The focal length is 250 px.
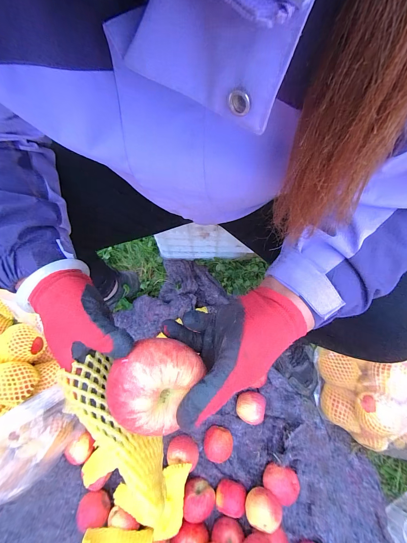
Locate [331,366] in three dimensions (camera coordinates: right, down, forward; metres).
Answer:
(0.369, 0.273, 0.718)

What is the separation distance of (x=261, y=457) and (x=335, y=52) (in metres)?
0.84

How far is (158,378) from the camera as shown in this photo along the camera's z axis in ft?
0.68

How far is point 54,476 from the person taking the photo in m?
0.67

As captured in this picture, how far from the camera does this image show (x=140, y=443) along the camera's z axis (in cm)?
22.5

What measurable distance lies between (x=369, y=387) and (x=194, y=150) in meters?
0.73

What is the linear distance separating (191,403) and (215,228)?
19.95 inches

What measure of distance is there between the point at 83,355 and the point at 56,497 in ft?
2.33

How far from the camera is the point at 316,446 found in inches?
27.09

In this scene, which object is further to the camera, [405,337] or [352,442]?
[352,442]

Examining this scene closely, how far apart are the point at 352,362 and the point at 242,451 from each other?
39.7 centimetres

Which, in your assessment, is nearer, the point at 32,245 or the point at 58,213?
the point at 32,245

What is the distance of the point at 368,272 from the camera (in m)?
0.24

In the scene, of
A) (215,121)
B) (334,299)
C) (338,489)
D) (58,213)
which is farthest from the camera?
(338,489)

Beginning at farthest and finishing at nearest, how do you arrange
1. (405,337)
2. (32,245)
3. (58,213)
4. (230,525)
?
(230,525)
(405,337)
(58,213)
(32,245)

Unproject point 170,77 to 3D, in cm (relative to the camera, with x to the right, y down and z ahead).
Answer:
(-1.6, -9.4, 12.0)

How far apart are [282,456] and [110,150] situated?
0.76m

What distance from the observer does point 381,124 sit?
0.321 feet

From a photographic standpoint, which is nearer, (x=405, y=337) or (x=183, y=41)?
(x=183, y=41)

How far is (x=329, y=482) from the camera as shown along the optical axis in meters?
0.67

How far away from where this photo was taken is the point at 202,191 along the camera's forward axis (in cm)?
21.2

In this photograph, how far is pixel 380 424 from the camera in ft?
1.93

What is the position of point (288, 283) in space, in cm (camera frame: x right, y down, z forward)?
(8.5, 1.2, 25.0)
